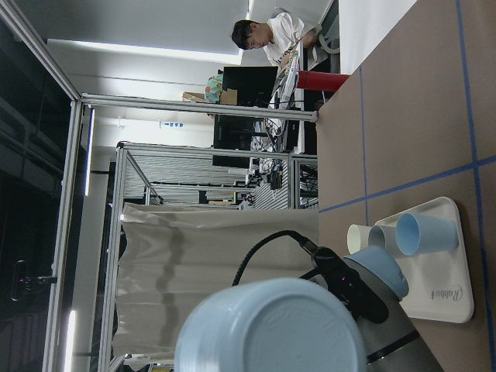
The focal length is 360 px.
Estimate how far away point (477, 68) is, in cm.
60.4
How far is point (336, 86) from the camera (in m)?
1.300
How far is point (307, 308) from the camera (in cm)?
27.3
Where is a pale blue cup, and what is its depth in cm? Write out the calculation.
Position in the image: (422, 234)
Edge pixels: (426, 215), (426, 253)
Size in the image = 253 - 215 = 38 px
Physical size: about 6.7 cm
Distance from the camera = focal length * physical size / size in the image = 360 * 6.7 / 38 = 63.5 cm
